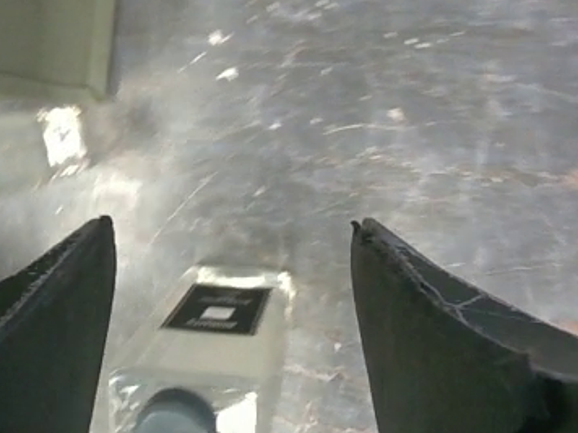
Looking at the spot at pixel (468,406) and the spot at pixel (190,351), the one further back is the spot at pixel (190,351).
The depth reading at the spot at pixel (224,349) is 12.1in.
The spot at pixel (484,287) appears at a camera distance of 16.7in.
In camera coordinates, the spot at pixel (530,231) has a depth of 16.3in.
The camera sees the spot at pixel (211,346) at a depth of 12.2in.
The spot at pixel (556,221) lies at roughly 16.2in from the camera.
